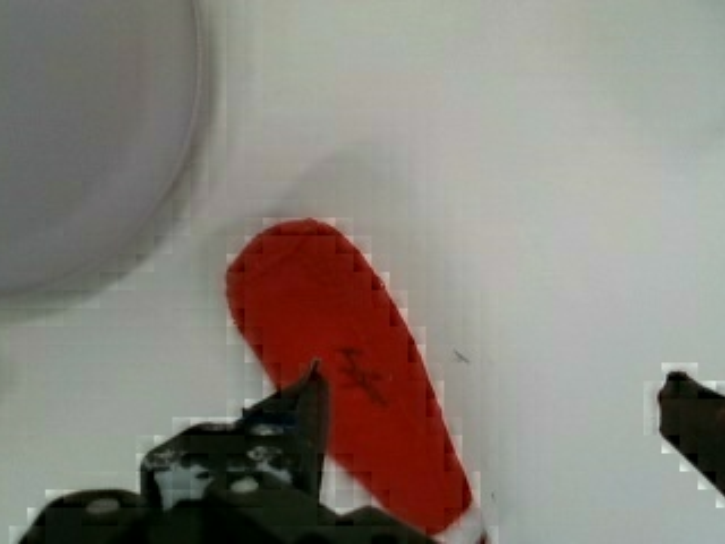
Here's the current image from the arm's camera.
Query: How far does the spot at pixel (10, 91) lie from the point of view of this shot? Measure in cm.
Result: It's roughly 31.2 cm from the lens.
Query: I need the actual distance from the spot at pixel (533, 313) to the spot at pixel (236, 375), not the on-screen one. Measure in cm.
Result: About 14.1 cm, straight-line.
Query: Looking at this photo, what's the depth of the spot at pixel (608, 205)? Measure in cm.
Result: 32.4 cm from the camera.
